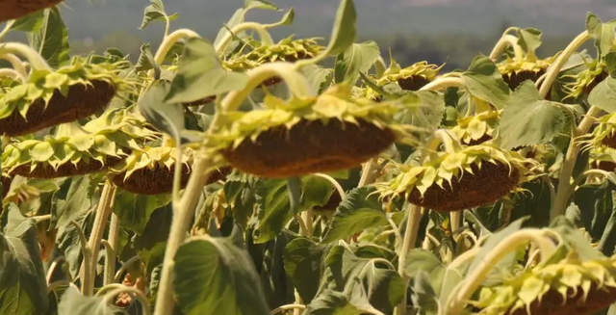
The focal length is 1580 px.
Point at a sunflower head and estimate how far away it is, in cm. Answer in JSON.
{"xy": [460, 178], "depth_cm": 221.0}
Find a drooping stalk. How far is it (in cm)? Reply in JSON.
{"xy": [98, 233], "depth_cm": 258.7}
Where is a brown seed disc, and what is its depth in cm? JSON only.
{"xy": [308, 148], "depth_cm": 159.7}
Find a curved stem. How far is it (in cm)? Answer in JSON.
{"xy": [571, 165], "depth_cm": 302.2}
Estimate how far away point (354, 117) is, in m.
1.61
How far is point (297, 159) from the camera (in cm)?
161.4
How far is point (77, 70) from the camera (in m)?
1.96
